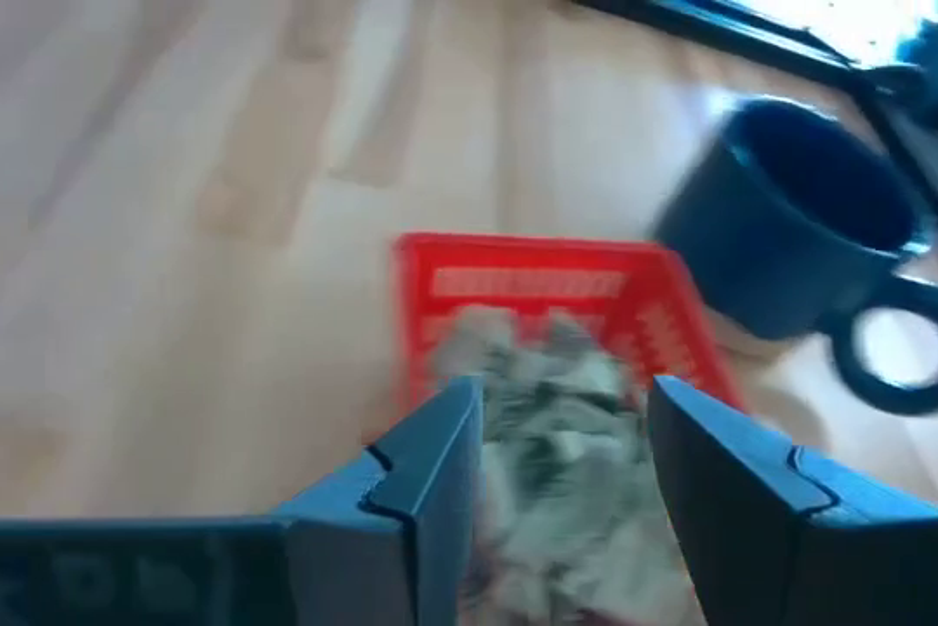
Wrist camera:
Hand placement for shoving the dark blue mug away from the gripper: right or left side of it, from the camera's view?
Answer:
left
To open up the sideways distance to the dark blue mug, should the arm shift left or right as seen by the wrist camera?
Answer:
left
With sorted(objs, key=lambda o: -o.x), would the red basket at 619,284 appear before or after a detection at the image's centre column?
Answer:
before
